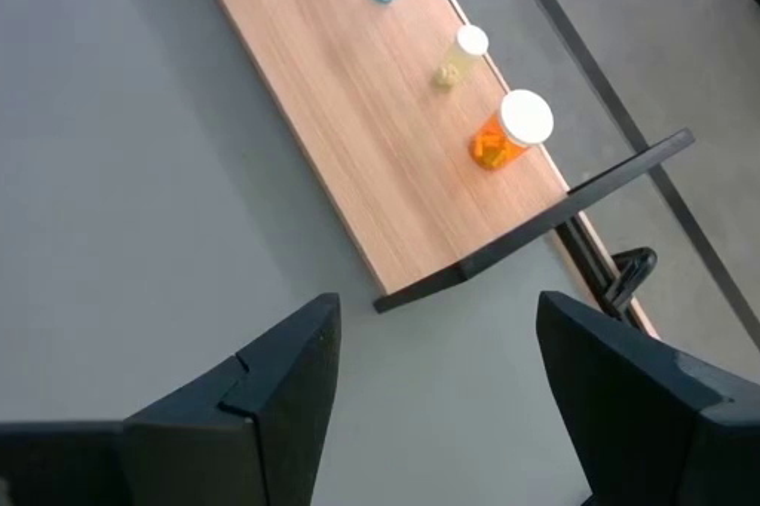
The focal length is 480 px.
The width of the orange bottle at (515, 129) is four centimetres.
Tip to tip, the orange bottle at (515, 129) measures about seven centimetres.
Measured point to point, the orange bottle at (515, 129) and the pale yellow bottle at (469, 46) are eight centimetres apart.
